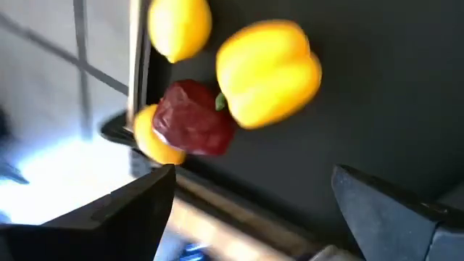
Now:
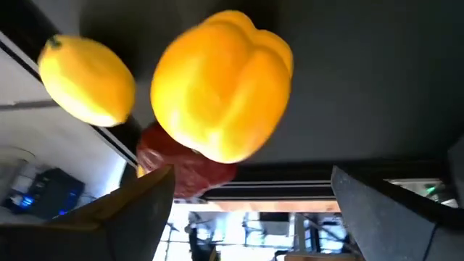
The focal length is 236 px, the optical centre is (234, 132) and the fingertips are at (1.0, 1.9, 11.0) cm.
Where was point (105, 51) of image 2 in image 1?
[206, 8]
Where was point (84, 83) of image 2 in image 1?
[185, 16]
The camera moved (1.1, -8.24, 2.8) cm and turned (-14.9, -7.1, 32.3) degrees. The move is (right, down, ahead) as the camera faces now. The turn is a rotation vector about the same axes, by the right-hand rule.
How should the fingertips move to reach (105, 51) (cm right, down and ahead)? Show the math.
In image 1: (206, 8)
Lens distortion: small
Corrected for the turn = (206, 8) rotated by (14.9, 7.1, -32.3) degrees = (142, -42)
Parallax in y = -42 - 51 = -93 px
Pixels from centre = -42 - 132 = -174 px
Depth = (focal length · move down - pixels from centre · move ahead) / parallax = (236 · (-8.24) - (-174) · 2.8) / (-93) = (-1944.64 - (-487.2)) / (-93) = -1457.44 / (-93) = 15.7 cm
Right of the camera ≈ -8.7 cm
Down from the camera ≈ -5.5 cm
Offset = (right, down, depth) - fingertips = (-8.7, -5.5, 15.7) - (1.0, 1.9, 11.0) = (-9.7, -7.4, 4.7) cm
Between the fingers? no
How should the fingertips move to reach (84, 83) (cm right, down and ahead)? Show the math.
In image 1: (185, 16)
Lens distortion: small
Corrected for the turn = (185, 16) rotated by (14.9, 7.1, -32.3) degrees = (130, -18)
Parallax in y = -18 - 83 = -101 px
Pixels from centre = -18 - 132 = -150 px
Depth = (focal length · move down - pixels from centre · move ahead) / parallax = (236 · (-8.24) - (-150) · 2.8) / (-101) = (-1944.64 - (-420)) / (-101) = -1524.64 / (-101) = 15.1 cm
Right of the camera = (x - centre x) · depth / focal length = (84 - 234) · 15.1 / 236 = -9.6 cm
Down from the camera = (y - centre y) · depth / focal length = (83 - 132) · 15.1 / 236 = -3.1 cm
Offset = (right, down, depth) - fingertips = (-9.6, -3.1, 15.1) - (1.0, 1.9, 11.0) = (-10.6, -5.0, 4.1) cm
Between the fingers? no
